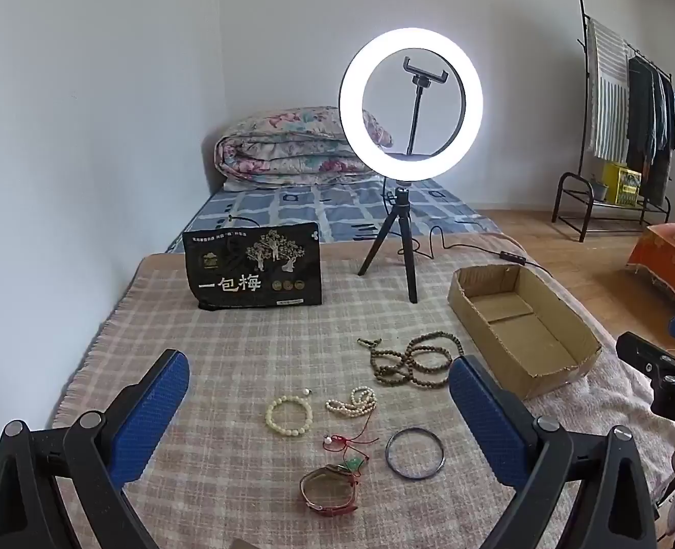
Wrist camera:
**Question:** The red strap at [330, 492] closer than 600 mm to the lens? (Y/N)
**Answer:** Y

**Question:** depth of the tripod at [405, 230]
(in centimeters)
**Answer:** 55.5 cm from the camera.

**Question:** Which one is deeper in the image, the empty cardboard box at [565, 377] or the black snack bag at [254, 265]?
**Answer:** The black snack bag is the more distant one.

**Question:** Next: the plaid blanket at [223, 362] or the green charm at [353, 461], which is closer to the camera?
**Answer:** The green charm, I think.

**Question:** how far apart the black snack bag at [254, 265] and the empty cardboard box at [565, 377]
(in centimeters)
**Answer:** 51.6 cm

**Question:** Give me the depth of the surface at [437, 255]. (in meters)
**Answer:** Somewhere near 0.710 m.

